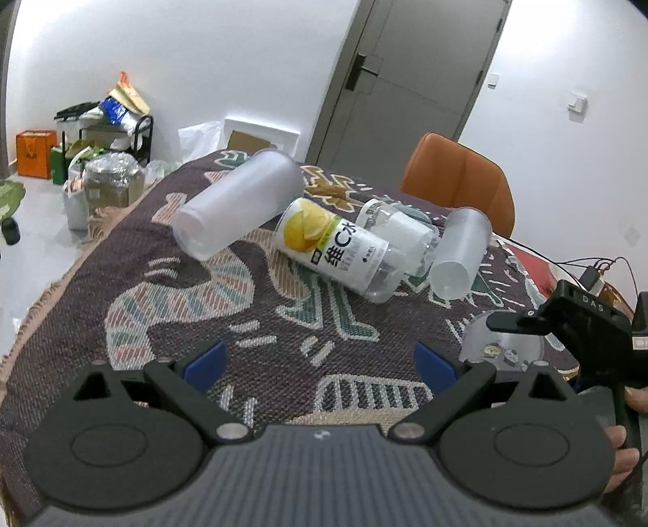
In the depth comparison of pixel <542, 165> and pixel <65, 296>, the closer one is pixel <65, 296>.
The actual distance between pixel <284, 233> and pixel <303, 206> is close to 1.2 inches.
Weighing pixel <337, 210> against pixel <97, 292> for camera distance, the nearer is pixel <97, 292>.
